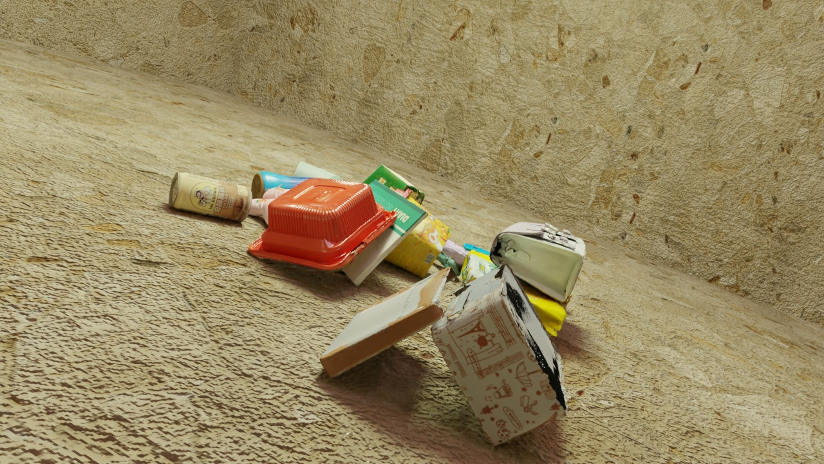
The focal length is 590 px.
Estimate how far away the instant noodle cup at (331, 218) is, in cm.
85.4
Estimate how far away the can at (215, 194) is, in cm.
93.0
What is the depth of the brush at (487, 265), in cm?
112.8
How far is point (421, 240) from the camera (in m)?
0.97
